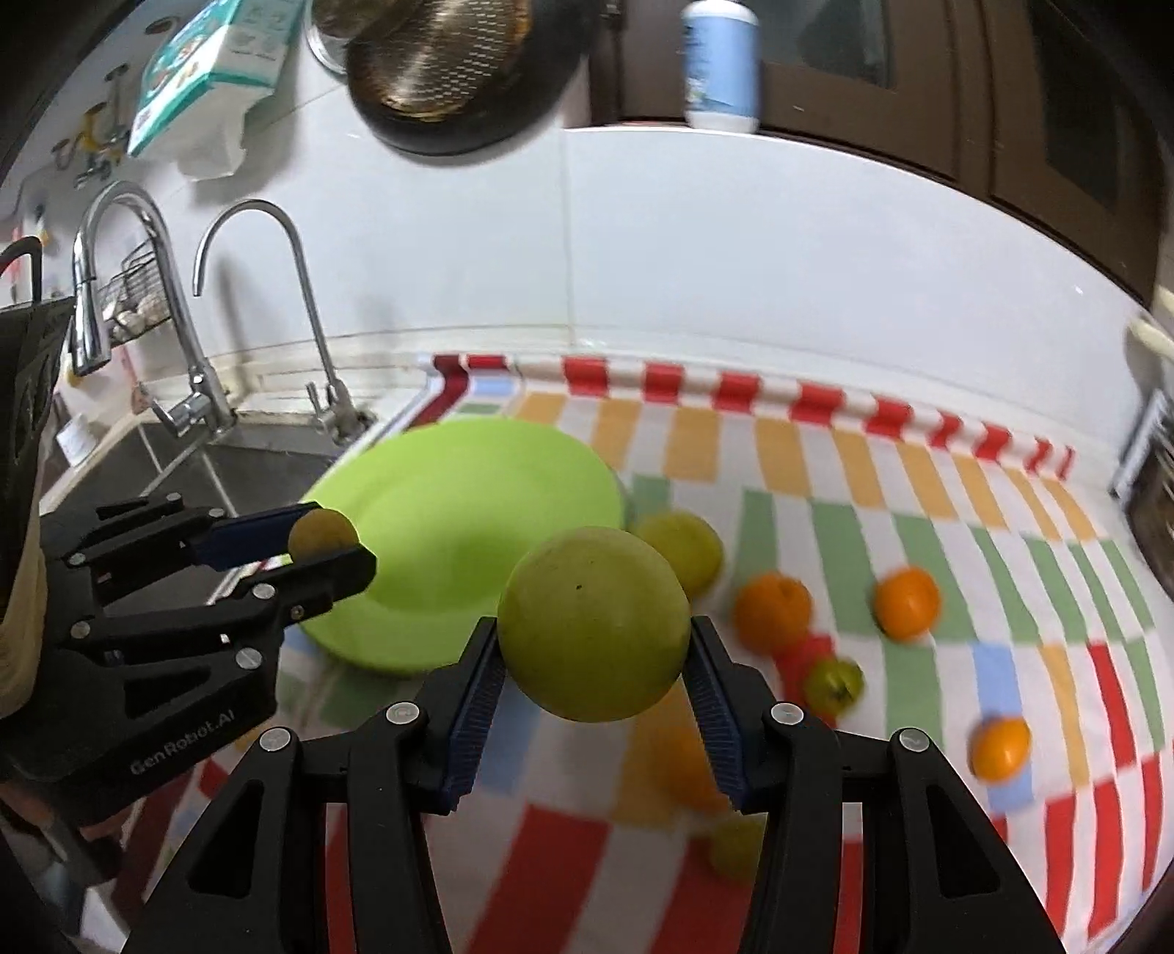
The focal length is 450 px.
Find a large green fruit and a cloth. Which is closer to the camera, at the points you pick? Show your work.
Large green fruit: at (594, 624), depth ≈ 9.3 cm
Cloth: at (917, 470), depth ≈ 32.1 cm
Comparison: 9.3 < 32.1
Closer to the camera: large green fruit
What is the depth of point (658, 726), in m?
0.184
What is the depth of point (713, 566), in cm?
21.2
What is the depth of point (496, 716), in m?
0.189
